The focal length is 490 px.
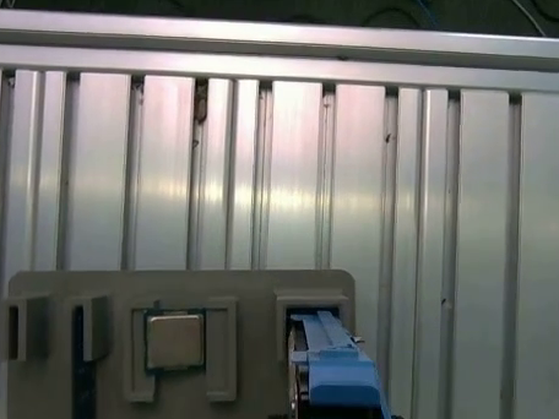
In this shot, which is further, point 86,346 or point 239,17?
point 239,17

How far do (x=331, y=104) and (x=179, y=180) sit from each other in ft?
0.351

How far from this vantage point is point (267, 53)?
31.9 centimetres

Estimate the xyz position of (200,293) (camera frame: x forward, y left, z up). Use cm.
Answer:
(28.9, 4.7, -5.0)

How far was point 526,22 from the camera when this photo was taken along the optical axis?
118.0cm

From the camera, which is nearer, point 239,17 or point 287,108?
point 287,108

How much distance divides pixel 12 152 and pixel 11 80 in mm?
48

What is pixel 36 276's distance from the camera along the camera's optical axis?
29.2cm

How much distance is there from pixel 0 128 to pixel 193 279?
0.508 feet

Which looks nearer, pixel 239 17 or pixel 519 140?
pixel 519 140

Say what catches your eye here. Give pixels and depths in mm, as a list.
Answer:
- square chip [171, 341]: 278 mm
- holder [222, 359]: 279 mm

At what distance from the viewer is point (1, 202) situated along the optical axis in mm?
309

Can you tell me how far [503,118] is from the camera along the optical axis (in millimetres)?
308

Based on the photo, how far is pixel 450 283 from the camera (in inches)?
11.76

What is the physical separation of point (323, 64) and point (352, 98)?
0.028 meters

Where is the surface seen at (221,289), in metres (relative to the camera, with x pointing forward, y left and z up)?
(0.289, 0.035, -0.048)

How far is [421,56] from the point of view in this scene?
0.315 metres

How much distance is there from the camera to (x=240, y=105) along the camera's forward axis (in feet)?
1.019
